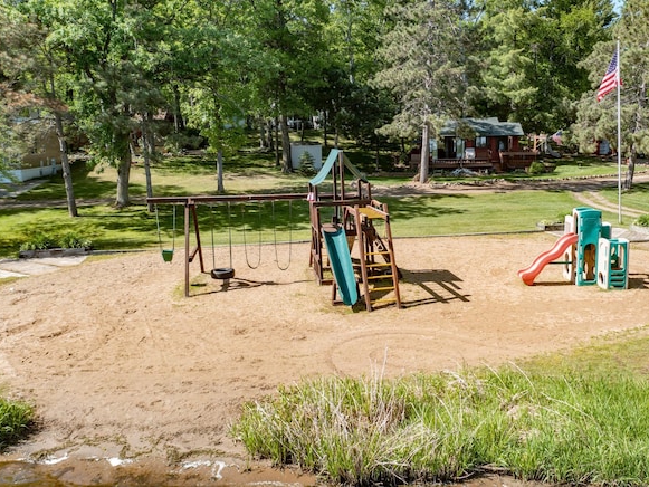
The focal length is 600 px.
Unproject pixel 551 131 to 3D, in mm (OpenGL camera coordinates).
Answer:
(20921, 10356, -55168)

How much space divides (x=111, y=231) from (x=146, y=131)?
4.29m

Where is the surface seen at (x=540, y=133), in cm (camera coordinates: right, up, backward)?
(2014, 1028, -5586)

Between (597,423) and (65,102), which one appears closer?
(597,423)

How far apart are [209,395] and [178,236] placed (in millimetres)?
14862

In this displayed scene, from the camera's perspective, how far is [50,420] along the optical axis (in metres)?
8.36

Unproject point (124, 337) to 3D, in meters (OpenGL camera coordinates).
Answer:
(-3.91, -1.85, -11.70)

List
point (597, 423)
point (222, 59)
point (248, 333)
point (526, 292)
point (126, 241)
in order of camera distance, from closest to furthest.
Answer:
point (597, 423)
point (248, 333)
point (526, 292)
point (126, 241)
point (222, 59)

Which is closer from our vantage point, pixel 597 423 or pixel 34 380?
pixel 597 423

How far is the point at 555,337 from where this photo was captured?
11129 millimetres

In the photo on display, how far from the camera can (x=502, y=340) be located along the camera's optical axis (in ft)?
36.1

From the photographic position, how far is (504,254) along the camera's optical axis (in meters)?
18.0

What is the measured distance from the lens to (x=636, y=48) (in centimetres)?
2914

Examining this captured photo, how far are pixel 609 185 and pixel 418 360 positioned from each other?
3034 centimetres

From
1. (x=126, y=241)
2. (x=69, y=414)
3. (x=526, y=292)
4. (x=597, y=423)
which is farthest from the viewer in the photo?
(x=126, y=241)

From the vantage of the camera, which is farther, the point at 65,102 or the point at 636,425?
the point at 65,102

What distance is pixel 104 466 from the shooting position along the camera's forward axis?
286 inches

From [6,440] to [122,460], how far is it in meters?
1.71

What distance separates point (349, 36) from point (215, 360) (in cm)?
4614

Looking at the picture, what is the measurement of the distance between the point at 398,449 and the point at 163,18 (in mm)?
25318

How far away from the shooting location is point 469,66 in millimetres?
38492

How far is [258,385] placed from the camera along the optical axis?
30.4ft

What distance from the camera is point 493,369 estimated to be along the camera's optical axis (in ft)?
30.6
